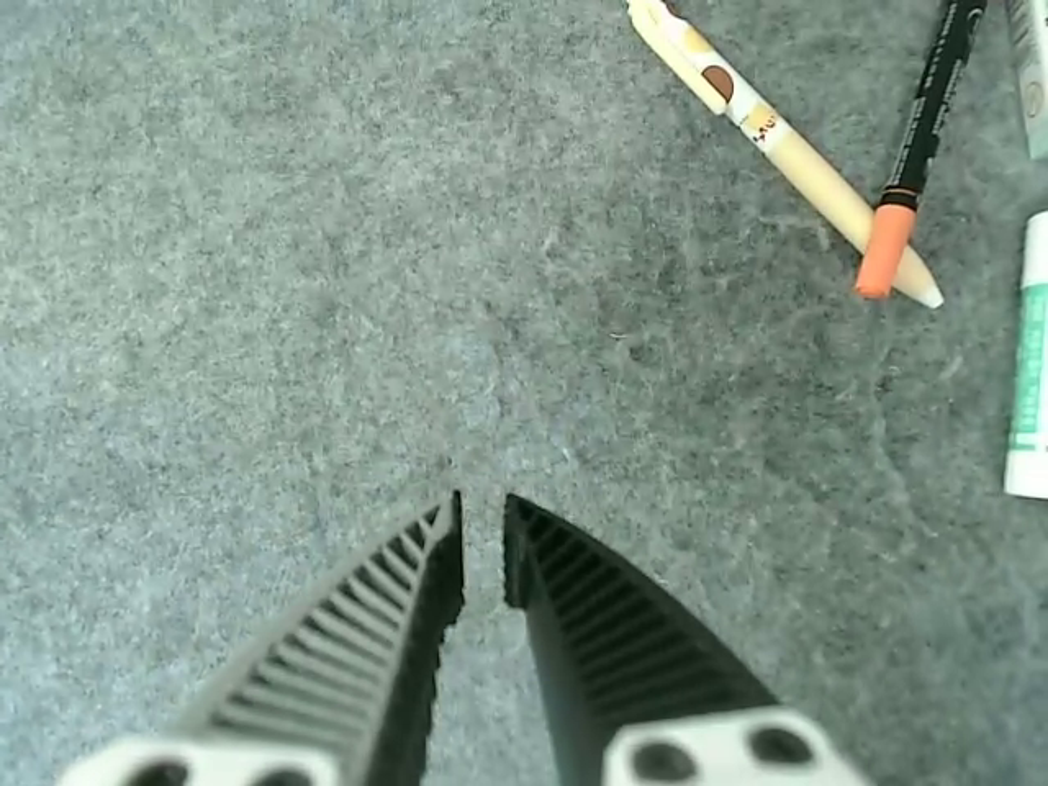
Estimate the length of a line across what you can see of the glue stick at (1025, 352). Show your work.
Physical size ≈ 7.3 cm
Edges: (1025, 244), (1025, 496)
Size in pixels = 496 - 244 = 252 px
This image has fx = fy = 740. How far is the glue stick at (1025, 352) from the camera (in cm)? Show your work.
Distance = focal length × physical size / size in pixels = 740 × 7.3 / 252 = 21.4 cm
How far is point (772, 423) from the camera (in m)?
0.230
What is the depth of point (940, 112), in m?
0.215
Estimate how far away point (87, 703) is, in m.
0.256
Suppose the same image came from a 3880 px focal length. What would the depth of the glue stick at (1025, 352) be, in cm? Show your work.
Distance = focal length × physical size / size in pixels = 3880 × 7.3 / 252 = 112.4 cm
